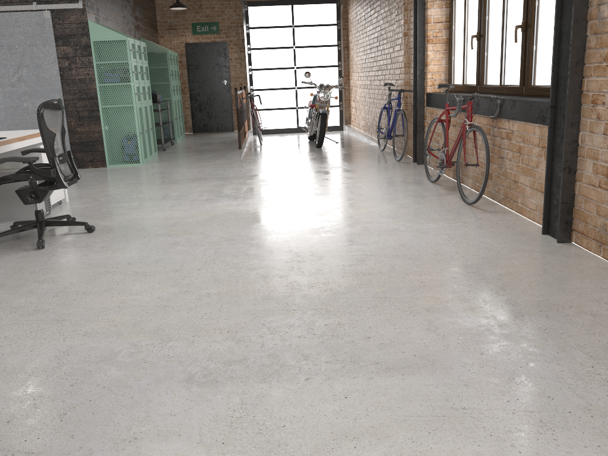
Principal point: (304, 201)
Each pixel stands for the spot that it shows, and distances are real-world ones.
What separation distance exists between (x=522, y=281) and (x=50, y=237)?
351cm

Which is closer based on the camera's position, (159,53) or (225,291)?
(225,291)

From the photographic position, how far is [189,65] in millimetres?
12373

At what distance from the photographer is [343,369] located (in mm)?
2116

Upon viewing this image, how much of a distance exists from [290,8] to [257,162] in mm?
6148

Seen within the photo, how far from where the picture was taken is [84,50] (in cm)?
746

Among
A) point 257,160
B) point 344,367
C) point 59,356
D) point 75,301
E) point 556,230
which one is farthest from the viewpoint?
point 257,160

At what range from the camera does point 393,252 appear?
3.50 m

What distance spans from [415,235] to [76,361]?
2.42m

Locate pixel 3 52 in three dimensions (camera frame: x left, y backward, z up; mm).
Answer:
(4208, -7373, 2086)

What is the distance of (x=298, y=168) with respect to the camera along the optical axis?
22.8 feet

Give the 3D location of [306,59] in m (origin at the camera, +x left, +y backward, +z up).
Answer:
(-0.05, -12.59, 3.41)

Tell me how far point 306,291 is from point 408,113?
16.7ft

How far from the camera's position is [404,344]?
229 cm

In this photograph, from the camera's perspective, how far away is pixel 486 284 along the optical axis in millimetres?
2892

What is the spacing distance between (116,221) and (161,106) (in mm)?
6519

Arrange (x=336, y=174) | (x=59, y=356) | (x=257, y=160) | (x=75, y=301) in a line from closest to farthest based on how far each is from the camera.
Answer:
1. (x=59, y=356)
2. (x=75, y=301)
3. (x=336, y=174)
4. (x=257, y=160)

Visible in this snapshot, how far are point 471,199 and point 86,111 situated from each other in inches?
224

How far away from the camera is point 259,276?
10.4 ft

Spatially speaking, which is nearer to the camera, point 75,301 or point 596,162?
point 75,301

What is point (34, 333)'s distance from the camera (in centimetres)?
256

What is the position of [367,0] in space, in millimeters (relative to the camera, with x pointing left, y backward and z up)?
(-1193, -9921, 3793)

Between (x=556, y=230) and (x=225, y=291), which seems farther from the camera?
(x=556, y=230)
